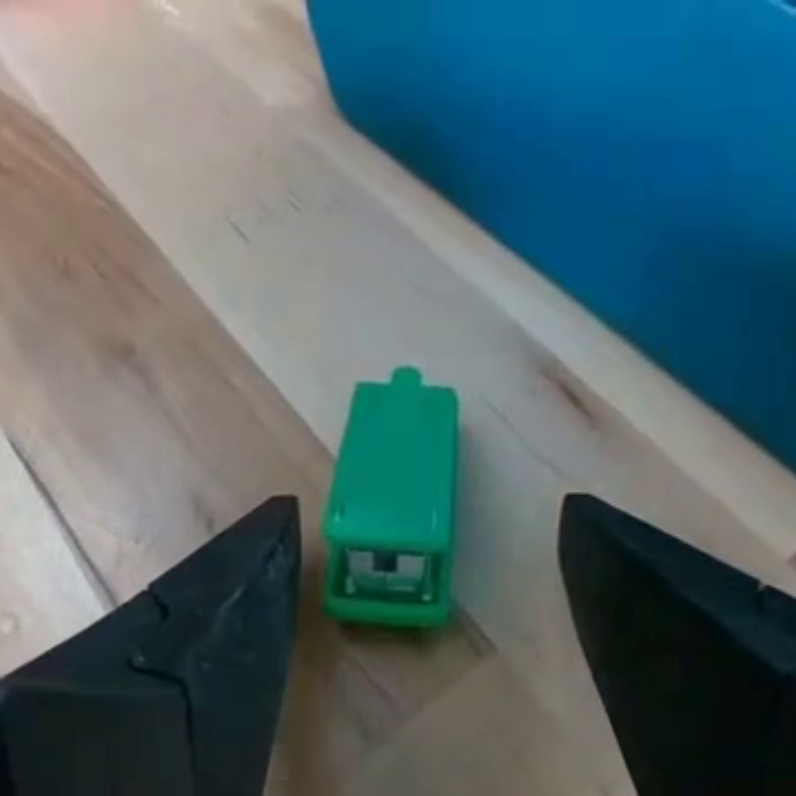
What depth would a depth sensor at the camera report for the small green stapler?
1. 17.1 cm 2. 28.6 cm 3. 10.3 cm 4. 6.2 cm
3
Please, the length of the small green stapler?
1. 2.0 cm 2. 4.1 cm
2
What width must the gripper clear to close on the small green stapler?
1.8 cm
